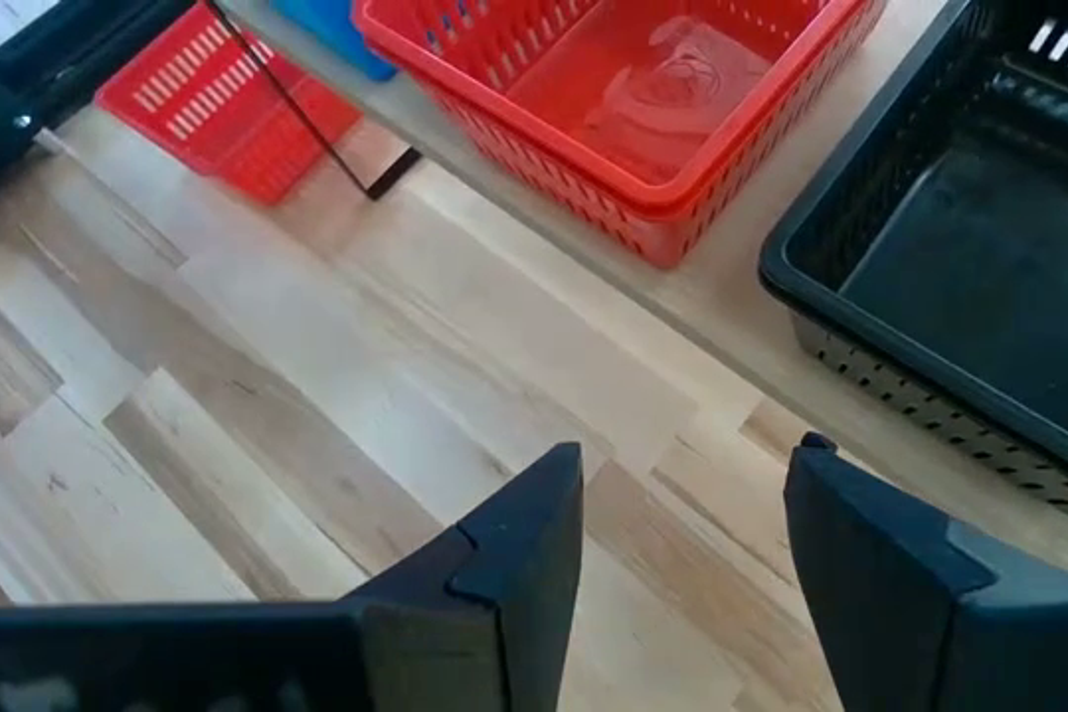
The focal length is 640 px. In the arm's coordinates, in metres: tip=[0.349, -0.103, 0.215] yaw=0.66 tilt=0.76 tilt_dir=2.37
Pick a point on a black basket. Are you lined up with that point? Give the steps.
Black basket: pixel (1005, 269)
Going straight down, the gripper lands at: (707, 571)
Error right in the picture ≈ 0.095 m
Error up in the picture ≈ 0.075 m
Picture right, in the arm's axes = (cos(yaw), sin(yaw)) = (cos(0.66), sin(0.66)) = (0.790, 0.613)
Picture up, in the arm's axes = (-sin(yaw), cos(yaw)) = (-0.613, 0.790)
Move = error right · picture right + error up · picture up = 0.095 · (0.790, 0.613) + 0.075 · (-0.613, 0.790) = (0.029, 0.117) m
New position = tip + move = (0.349, -0.103) + (0.029, 0.117) = (0.378, 0.014) m
Length of the move = √(0.029² + 0.117²) = 0.121 m
Lined up (within 0.02 m)? 0.121 ≥ 0.02, so no
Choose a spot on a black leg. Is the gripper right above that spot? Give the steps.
Black leg: pixel (394, 175)
Going straight down, the gripper lands at: (707, 571)
Error right in the picture ≈ -0.193 m
Error up in the picture ≈ 0.246 m
Picture right, in the arm's axes = (cos(yaw), sin(yaw)) = (cos(0.66), sin(0.66)) = (0.790, 0.613)
Picture up, in the arm's axes = (-sin(yaw), cos(yaw)) = (-0.613, 0.790)
Move = error right · picture right + error up · picture up = -0.193 · (0.790, 0.613) + 0.246 · (-0.613, 0.790) = (-0.303, 0.076) m
New position = tip + move = (0.349, -0.103) + (-0.303, 0.076) = (0.046, -0.027) m
Length of the move = √((-0.303)² + 0.076²) = 0.312 m
Lined up (within 0.02 m)? 0.312 ≥ 0.02, so no
